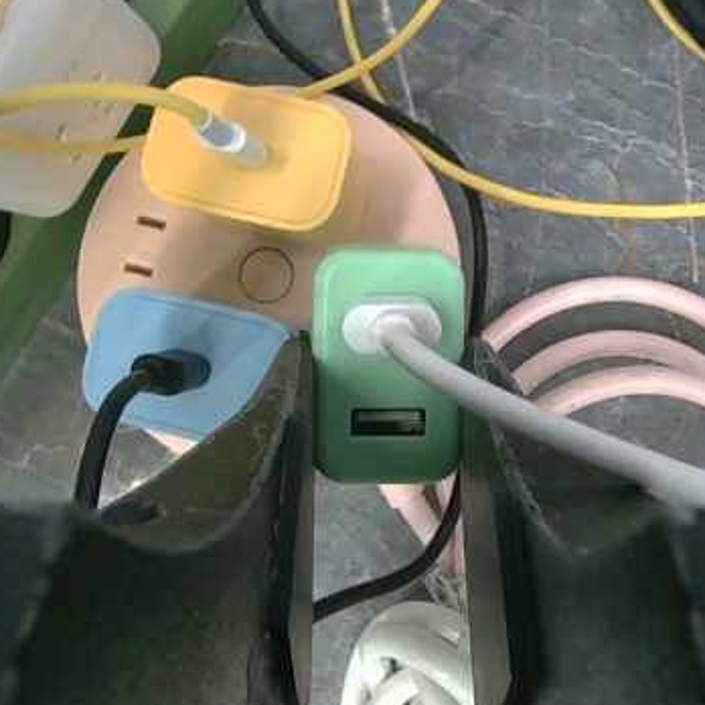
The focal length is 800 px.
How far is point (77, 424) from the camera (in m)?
0.232
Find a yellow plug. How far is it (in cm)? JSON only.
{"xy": [308, 189], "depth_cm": 16.3}
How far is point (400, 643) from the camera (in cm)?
17.7
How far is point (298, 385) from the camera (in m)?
0.119
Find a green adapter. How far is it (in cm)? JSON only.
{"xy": [383, 426], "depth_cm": 13.4}
